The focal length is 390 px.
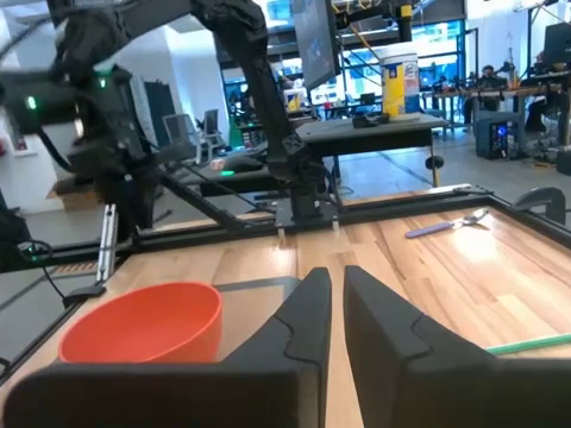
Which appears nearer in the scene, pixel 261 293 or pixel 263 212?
pixel 261 293

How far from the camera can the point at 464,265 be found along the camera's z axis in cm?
52.6

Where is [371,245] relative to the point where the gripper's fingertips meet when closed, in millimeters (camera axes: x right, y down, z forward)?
(130, 34, 537)

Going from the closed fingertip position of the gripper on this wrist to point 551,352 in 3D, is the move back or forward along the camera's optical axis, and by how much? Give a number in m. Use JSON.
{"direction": "forward", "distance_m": 0.234}

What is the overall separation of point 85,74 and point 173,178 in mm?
304

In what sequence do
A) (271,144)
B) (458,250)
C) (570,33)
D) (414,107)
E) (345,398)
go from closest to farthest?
(345,398), (458,250), (271,144), (414,107), (570,33)

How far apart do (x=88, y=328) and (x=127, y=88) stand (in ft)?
0.999

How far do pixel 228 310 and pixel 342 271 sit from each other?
0.173 metres

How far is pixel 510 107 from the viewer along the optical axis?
4.769 metres

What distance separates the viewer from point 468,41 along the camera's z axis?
4.684 meters

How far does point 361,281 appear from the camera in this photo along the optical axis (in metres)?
0.094

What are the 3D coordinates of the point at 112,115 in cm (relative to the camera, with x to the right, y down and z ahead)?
(-21.5, -12.2, 49.0)

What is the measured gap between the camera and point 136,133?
51.7 centimetres

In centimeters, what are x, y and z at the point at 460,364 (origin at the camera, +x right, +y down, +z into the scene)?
(2.6, 2.2, 5.5)

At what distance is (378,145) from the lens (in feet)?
3.494

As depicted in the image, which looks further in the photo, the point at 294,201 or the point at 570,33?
the point at 570,33

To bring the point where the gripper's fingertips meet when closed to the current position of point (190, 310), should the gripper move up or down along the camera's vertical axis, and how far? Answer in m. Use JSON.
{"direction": "down", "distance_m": 0.088}

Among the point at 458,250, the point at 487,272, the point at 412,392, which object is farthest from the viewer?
the point at 458,250

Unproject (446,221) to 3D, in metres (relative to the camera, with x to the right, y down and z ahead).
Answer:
(0.299, 0.015, 0.700)

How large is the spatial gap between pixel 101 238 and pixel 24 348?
0.277 meters

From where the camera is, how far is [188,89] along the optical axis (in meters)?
5.203

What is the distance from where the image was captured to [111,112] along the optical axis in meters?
0.490

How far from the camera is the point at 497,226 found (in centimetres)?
64.0

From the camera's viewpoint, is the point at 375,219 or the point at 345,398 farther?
the point at 375,219

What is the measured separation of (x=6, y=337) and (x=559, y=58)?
598.5 centimetres

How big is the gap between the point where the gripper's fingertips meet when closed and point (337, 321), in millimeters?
359

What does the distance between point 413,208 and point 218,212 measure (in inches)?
15.54
